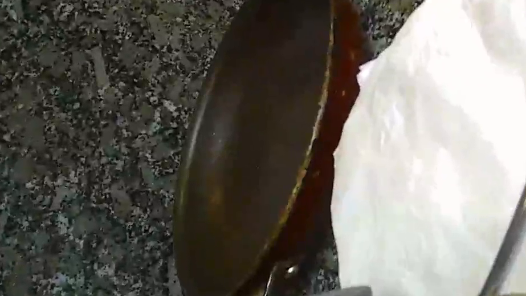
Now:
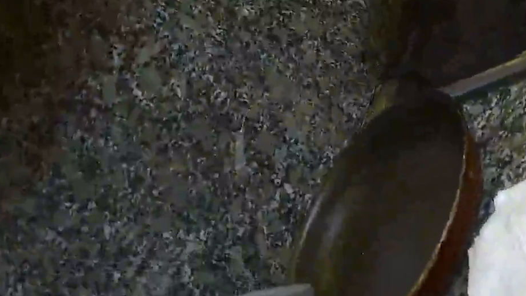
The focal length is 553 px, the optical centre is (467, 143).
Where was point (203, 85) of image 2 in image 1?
[42, 1]
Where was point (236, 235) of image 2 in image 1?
[115, 170]
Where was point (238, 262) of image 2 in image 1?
[123, 199]
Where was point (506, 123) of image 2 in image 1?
out of view
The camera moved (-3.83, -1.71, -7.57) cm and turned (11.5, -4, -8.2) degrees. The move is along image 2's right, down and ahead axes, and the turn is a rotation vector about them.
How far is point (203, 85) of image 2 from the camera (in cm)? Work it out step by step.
Match in image 1: (42, 1)
Lens distortion: too large to triangulate
Estimated depth ≈ 48.6 cm
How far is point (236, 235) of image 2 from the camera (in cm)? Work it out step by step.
Match in image 1: (115, 170)
Lens distortion: too large to triangulate
Estimated depth ≈ 47.6 cm
